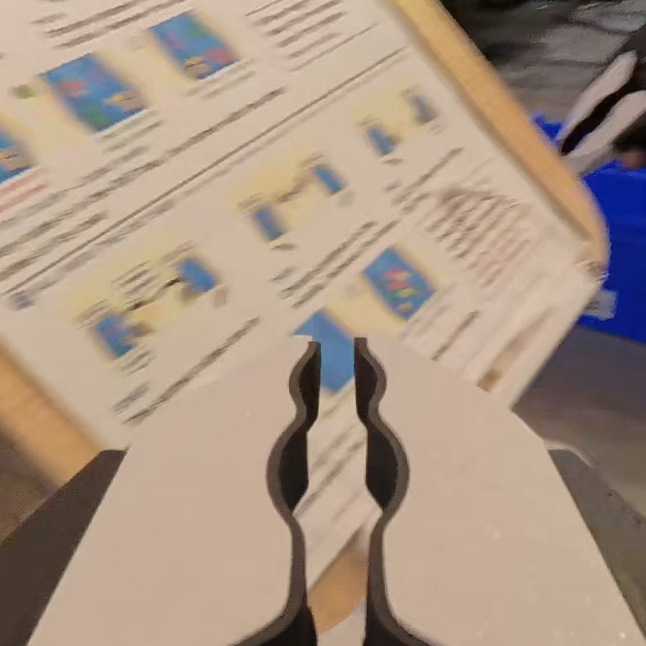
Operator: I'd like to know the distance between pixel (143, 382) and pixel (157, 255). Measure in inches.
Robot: 2.1 inches.
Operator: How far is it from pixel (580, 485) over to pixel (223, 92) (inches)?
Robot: 10.7 inches.
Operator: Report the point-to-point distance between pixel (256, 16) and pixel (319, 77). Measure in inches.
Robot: 1.6 inches.
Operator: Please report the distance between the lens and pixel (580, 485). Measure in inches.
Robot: 3.4 inches.
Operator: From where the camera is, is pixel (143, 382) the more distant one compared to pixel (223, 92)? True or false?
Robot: False.
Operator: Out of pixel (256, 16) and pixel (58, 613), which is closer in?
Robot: Pixel (58, 613).
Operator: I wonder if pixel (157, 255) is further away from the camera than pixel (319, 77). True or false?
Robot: False.
